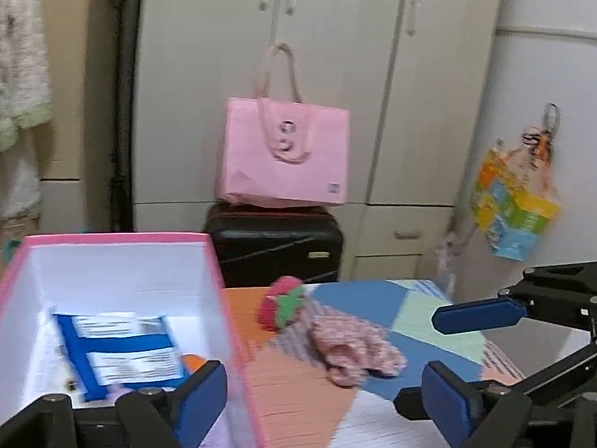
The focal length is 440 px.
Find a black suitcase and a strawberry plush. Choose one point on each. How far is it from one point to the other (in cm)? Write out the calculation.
Black suitcase: at (273, 244), depth ≈ 105.6 cm
Strawberry plush: at (282, 304), depth ≈ 49.7 cm
Offset in the image plane ≈ 11.8 cm
Depth offset = 105.6 - 49.7 = 55.9 cm
Distance = sqrt(offset in the image plane^2 + depth offset^2) = sqrt(11.8^2 + 55.9^2) = 57.1 cm
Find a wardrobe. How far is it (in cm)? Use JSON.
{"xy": [315, 50], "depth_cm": 105.7}
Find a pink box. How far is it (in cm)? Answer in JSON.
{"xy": [182, 286], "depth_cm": 47.2}
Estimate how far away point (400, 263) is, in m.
1.511
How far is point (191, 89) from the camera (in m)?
1.014
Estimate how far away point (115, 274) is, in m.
0.441
